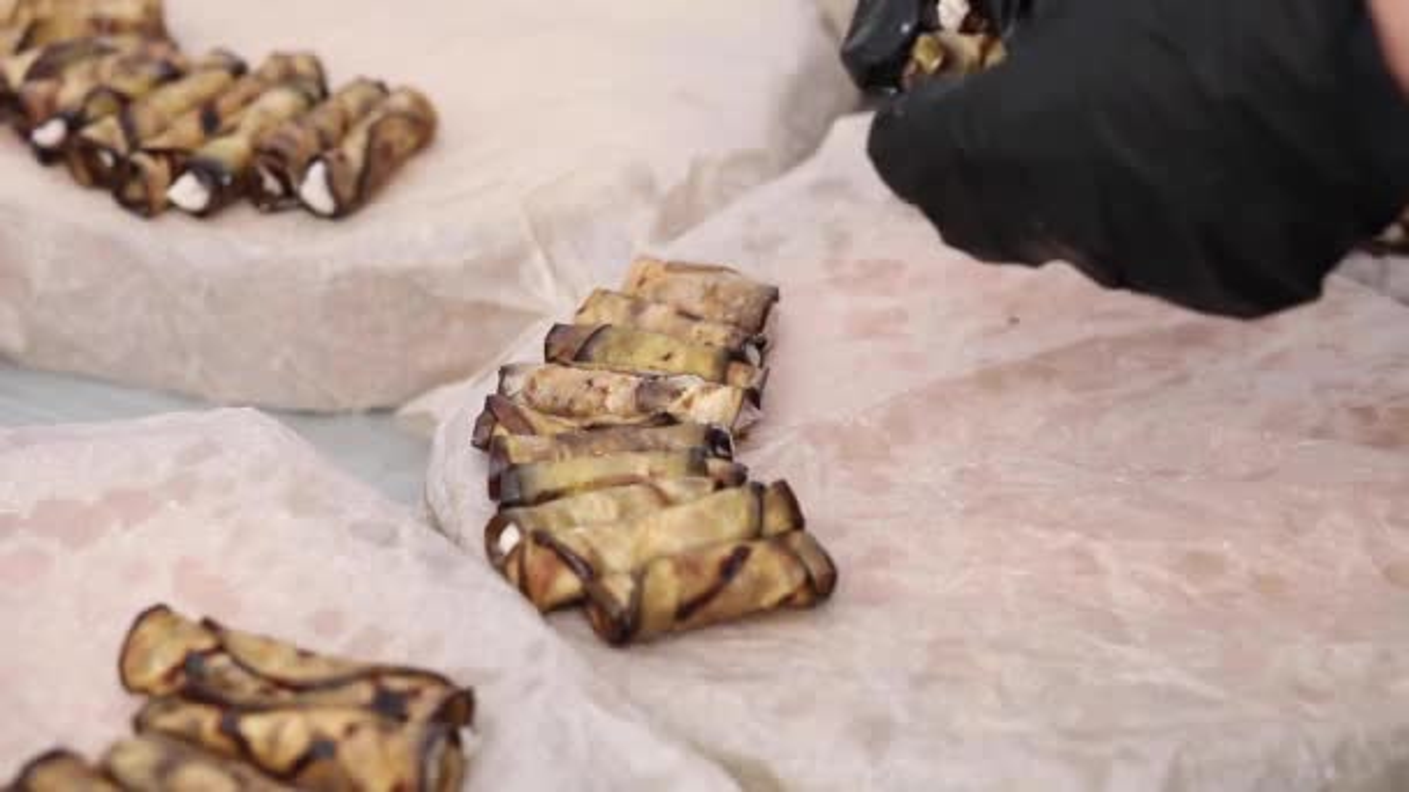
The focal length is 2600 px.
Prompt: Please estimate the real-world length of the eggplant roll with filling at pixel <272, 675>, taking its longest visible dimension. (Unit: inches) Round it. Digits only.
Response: 3

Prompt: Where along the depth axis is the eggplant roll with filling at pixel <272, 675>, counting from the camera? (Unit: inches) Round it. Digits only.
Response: 25

